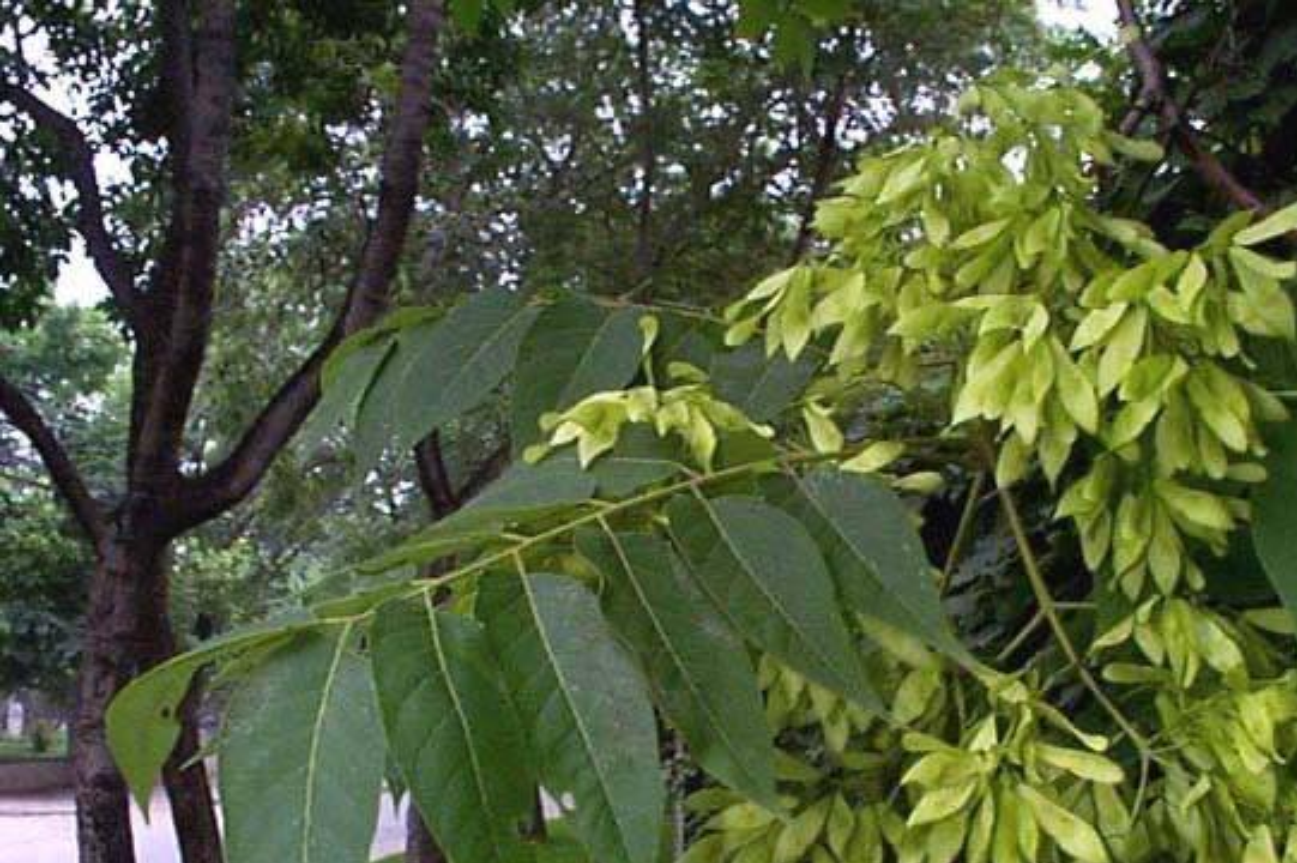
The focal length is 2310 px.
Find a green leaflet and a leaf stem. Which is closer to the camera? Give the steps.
Green leaflet: at (300, 809), depth ≈ 58.3 cm
Leaf stem: at (1063, 629), depth ≈ 71.1 cm
Depths: 58.3 < 71.1
Answer: green leaflet
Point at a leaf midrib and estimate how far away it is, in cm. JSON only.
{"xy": [574, 713], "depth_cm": 61.1}
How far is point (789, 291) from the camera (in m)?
0.744
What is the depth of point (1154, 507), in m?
0.653
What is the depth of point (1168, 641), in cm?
64.9
